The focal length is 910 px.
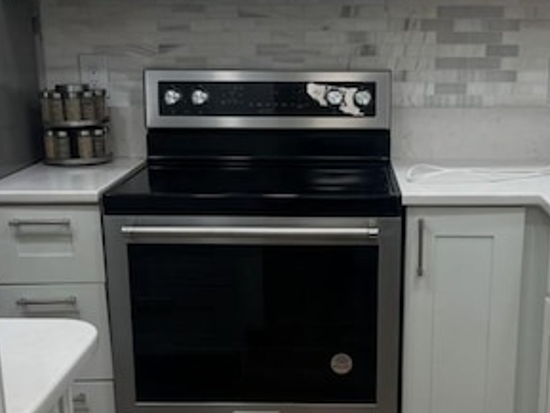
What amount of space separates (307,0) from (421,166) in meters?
0.59

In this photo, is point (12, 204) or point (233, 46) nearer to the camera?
point (12, 204)

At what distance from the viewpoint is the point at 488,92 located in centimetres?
272

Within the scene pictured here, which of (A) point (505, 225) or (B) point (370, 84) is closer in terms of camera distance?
(A) point (505, 225)

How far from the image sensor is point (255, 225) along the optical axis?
7.33 ft

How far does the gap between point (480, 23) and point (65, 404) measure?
1.93 metres

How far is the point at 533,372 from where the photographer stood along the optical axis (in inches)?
90.4

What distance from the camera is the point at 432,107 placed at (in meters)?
2.74

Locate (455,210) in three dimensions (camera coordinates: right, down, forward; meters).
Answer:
(0.45, 0.01, 2.23)

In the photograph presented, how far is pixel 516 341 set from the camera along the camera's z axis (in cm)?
228

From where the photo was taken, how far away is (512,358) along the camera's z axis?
7.52 ft

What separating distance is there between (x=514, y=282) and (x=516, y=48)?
80cm

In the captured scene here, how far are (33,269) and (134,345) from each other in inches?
12.4

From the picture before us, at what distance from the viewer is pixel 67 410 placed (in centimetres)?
115

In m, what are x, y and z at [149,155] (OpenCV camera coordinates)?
(-0.37, -0.15, 2.73)

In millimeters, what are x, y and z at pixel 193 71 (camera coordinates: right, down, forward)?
(-233, -386, 2687)

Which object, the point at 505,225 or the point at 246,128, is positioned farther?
the point at 246,128

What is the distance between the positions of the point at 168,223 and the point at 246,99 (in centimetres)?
58

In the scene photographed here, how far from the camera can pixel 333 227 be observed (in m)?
2.21

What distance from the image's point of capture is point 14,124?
2.65 m

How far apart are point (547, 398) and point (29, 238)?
1.36m
